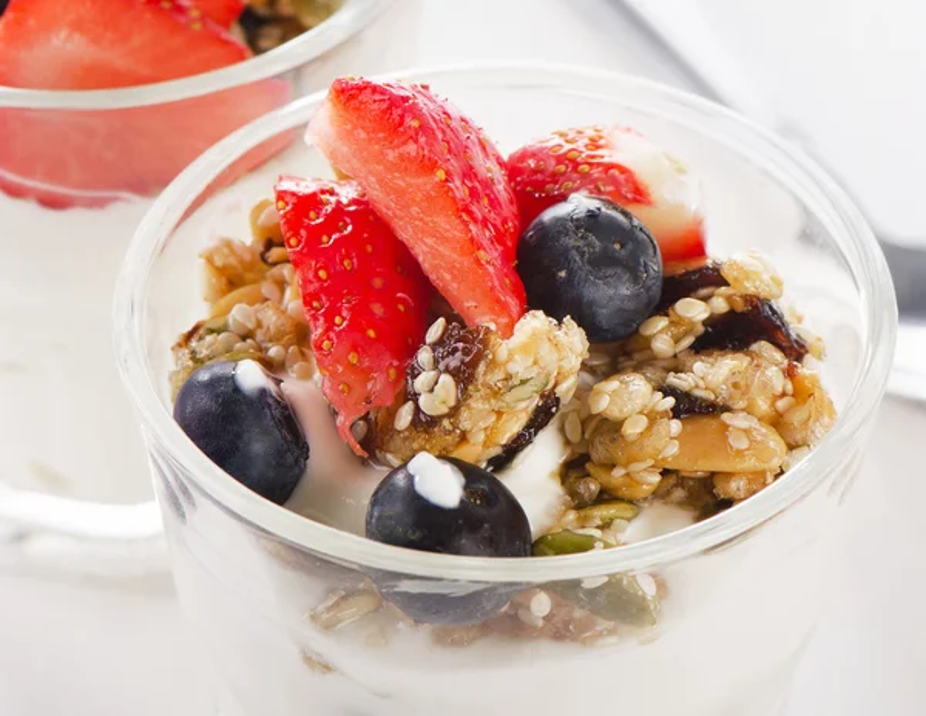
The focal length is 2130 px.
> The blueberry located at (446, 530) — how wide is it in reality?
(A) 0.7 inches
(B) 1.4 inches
(A) 0.7 inches
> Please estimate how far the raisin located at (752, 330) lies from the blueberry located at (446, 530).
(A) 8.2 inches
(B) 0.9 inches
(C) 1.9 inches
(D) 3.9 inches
(C) 1.9 inches
